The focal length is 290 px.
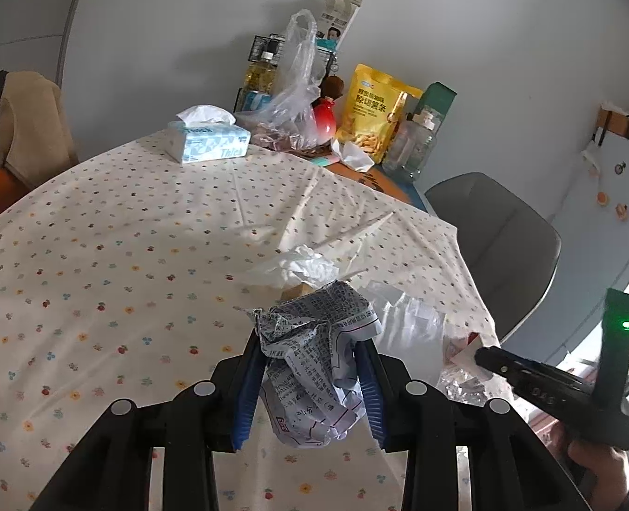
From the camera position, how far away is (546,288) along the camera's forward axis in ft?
1.782

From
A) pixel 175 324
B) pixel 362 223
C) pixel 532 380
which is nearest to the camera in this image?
pixel 532 380

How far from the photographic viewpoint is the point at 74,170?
0.988ft

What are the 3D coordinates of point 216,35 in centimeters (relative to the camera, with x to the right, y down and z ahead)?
(-37.2, -85.7, 81.7)

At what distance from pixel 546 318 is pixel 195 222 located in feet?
4.167

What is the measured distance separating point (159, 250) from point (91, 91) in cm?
144.7

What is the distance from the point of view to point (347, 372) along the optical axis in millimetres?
98

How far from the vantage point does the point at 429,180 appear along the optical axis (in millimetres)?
1019

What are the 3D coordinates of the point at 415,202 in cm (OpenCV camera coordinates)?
(26.0, -13.9, 69.8)

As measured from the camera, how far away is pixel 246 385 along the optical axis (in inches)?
3.17

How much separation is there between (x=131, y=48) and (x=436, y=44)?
1.271 meters

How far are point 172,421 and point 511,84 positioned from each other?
1.263 metres

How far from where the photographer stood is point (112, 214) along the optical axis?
27.1 cm

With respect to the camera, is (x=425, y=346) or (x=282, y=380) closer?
(x=282, y=380)

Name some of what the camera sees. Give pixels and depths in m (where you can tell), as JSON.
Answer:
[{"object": "tissue box", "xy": [209, 140], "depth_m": 0.434}, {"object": "plastic bag", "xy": [295, 87], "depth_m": 0.607}, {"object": "yellow snack bag", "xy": [374, 110], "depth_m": 0.735}, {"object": "clear jar", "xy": [413, 145]}, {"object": "red vase", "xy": [325, 117], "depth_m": 0.719}, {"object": "crumpled printed paper ball", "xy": [314, 361], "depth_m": 0.097}]

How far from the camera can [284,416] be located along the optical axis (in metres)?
0.096

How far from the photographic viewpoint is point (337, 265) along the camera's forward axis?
0.343 meters
